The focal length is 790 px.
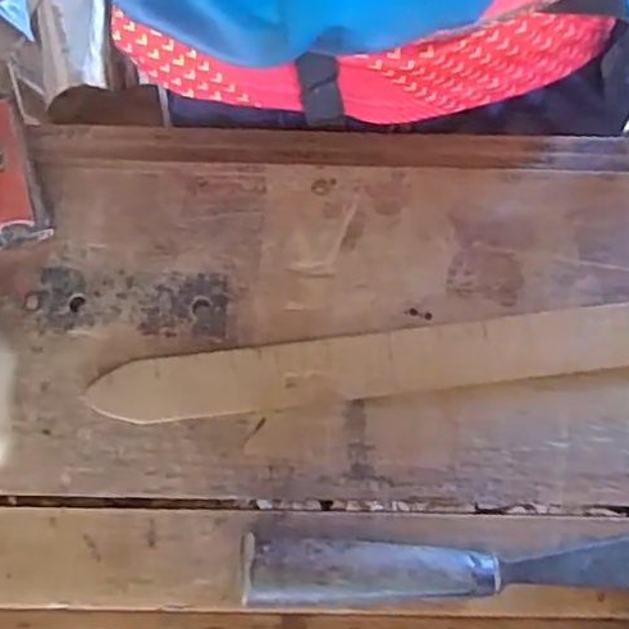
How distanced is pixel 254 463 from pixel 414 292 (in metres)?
0.138

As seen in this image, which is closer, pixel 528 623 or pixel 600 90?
pixel 528 623

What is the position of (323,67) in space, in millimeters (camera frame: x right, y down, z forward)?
(5, -135, 423)

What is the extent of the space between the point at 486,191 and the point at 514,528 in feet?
0.658

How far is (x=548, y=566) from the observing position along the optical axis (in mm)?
446

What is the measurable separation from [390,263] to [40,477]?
0.785 feet

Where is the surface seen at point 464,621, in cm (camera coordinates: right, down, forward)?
(8.5, 17.5, 46.2)

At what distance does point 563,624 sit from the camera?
460 millimetres

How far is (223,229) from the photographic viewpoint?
483 mm

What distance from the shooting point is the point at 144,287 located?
0.473 metres

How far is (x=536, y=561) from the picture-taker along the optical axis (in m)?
0.447

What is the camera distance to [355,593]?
41.8cm

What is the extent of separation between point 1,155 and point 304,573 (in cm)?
29.3

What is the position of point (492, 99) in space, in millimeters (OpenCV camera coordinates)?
(110, -135, 486)

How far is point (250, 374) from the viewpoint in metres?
0.464

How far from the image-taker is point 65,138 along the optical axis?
0.509 metres

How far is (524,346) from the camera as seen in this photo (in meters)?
0.474

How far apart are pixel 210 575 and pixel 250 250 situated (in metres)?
0.189

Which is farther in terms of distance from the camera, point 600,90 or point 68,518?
point 600,90

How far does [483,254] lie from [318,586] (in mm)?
215
